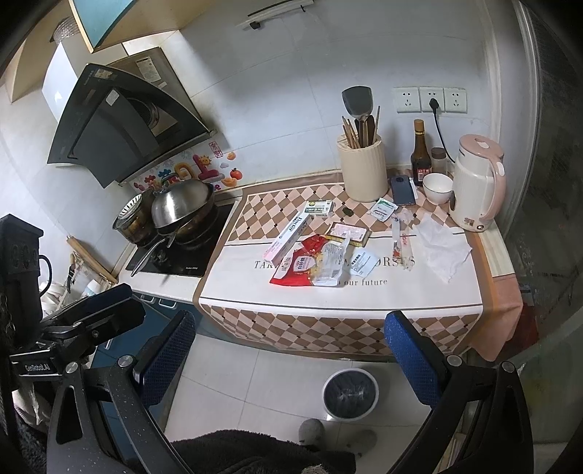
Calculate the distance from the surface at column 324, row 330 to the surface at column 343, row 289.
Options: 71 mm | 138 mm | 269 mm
138 mm
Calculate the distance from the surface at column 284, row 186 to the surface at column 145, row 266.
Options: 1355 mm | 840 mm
840 mm
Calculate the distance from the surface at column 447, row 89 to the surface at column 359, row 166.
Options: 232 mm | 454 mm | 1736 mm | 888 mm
454 mm
